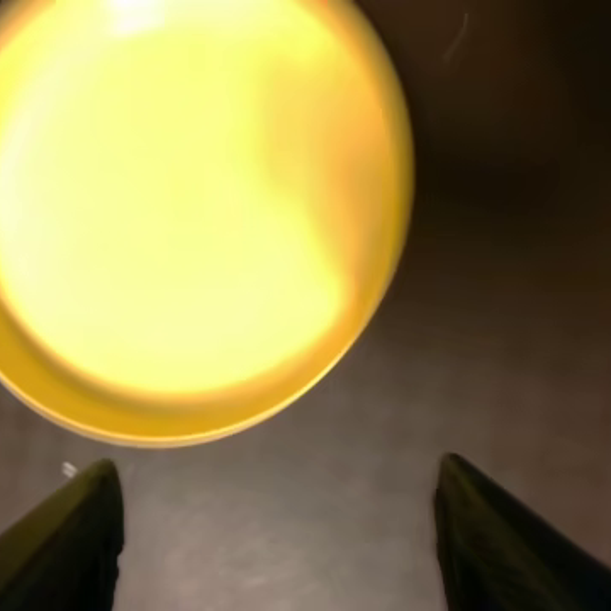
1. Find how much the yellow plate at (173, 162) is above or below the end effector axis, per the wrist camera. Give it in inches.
up 1.2
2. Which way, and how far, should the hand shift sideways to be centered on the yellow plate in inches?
left 1.5
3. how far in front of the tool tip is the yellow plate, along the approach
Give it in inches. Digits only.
6.0
